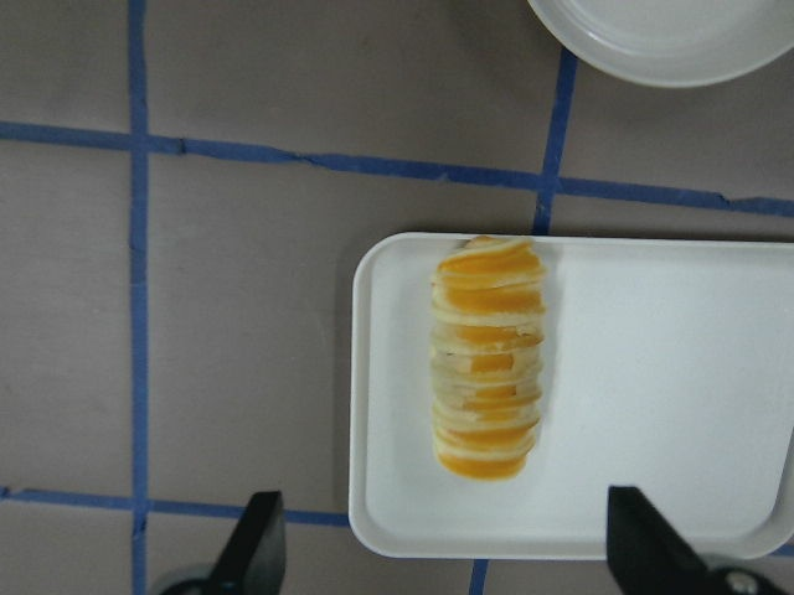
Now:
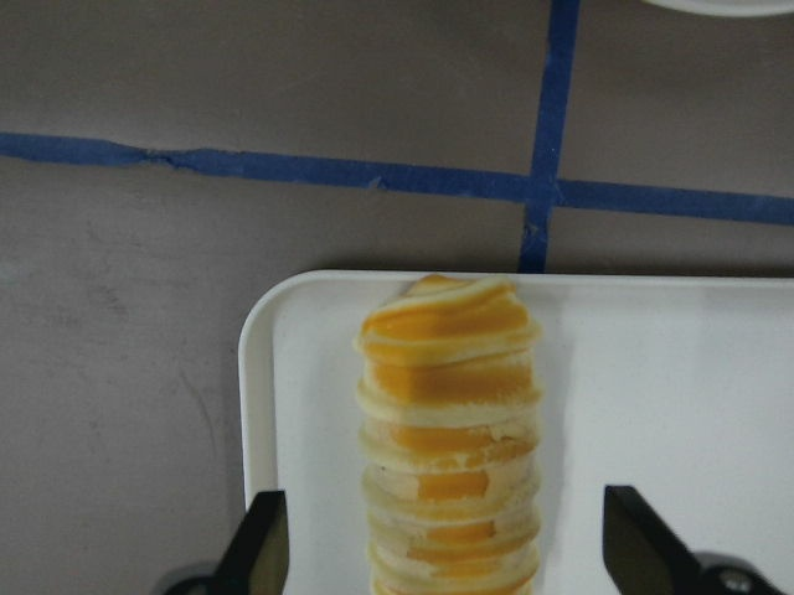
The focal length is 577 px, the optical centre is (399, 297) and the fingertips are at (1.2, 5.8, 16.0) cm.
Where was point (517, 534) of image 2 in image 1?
[529, 395]
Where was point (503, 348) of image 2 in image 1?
[525, 280]
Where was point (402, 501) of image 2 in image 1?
[460, 373]
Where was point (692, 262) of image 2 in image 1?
[641, 229]
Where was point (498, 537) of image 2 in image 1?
[517, 396]
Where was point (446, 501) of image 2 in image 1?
[488, 372]
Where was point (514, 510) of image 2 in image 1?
[527, 379]
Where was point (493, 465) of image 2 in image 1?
[517, 350]
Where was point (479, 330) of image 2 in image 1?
[511, 269]
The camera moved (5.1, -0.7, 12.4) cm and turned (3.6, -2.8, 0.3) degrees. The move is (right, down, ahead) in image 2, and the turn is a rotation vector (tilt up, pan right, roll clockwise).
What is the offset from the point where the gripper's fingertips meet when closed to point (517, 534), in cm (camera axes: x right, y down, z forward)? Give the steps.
In image 1: (529, 395)
Lens distortion: small
With the camera's turn undone = (529, 395) rotated by (-3.6, 2.8, -0.3) degrees = (561, 433)
Parallax in y = 433 - 534 = -101 px
Pixels from centre = 433 - 297 = 136 px
Depth = (focal length * move down - pixels from centre * move ahead) / parallax = (577 * (-0.7) - 136 * 12.4) / (-101) = (-403.9 - 1686.4) / (-101) = -2090.3 / (-101) = 20.7 cm
Right of the camera = (x - centre x) * depth / focal length = (517 - 399) * 20.7 / 577 = 4.2 cm
Down from the camera = (y - centre y) * depth / focal length = (534 - 297) * 20.7 / 577 = 8.5 cm
From the fingertips = (right, down, depth) - fingertips = (4.2, 8.5, 20.7) - (1.2, 5.8, 16.0) = (3.0, 2.7, 4.7) cm
Would the fingertips close on that exact spot? no
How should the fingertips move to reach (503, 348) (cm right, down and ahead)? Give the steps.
In image 1: (525, 280)
Lens distortion: small
With the camera's turn undone = (525, 280) rotated by (-3.6, 2.8, -0.3) degrees = (555, 316)
Parallax in x = 555 - 503 = 52 px
Pixels from centre = 555 - 399 = 156 px
Depth = (focal length * move right - pixels from centre * move ahead) / parallax = (577 * 5.1 - 156 * 12.4) / 52 = (2942.7 - 1934.4) / 52 = 1008.3 / 52 = 19.4 cm
Right of the camera = (x - centre x) * depth / focal length = (503 - 399) * 19.4 / 577 = 3.5 cm
Down from the camera = (y - centre y) * depth / focal length = (348 - 297) * 19.4 / 577 = 1.7 cm
From the fingertips = (right, down, depth) - fingertips = (3.5, 1.7, 19.4) - (1.2, 5.8, 16.0) = (2.3, -4.1, 3.4) cm
Would the fingertips close on that exact spot? no
